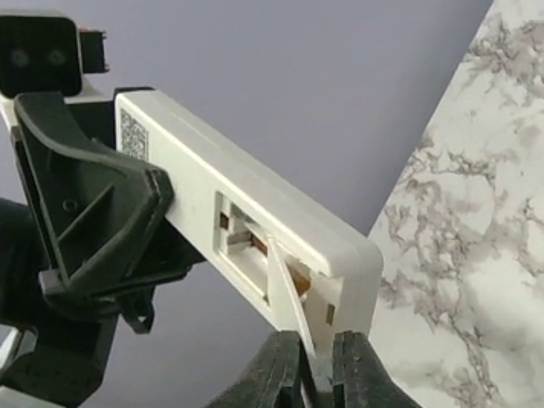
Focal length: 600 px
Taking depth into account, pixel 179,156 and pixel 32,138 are 0.113 m apart.
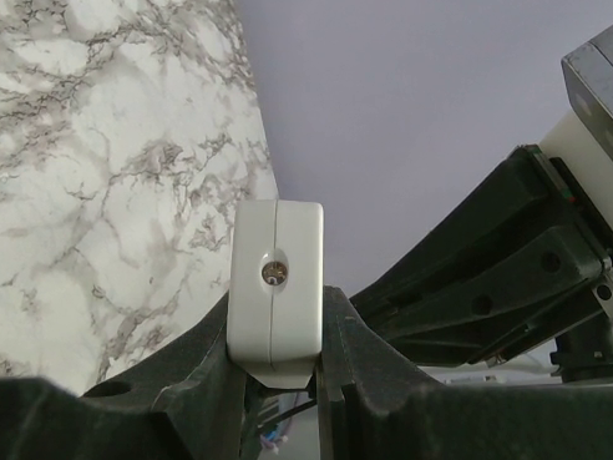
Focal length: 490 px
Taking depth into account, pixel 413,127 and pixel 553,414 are 0.771 m apart.
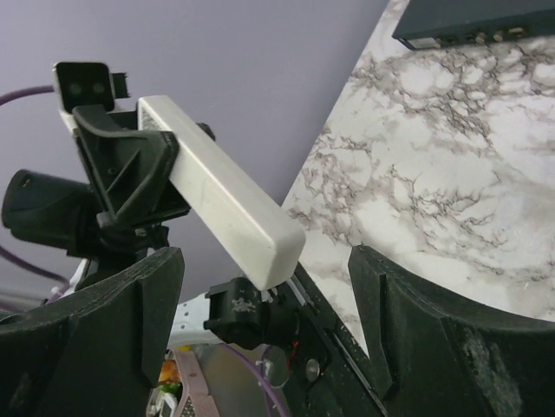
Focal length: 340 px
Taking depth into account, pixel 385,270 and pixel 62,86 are 0.289 m apart.
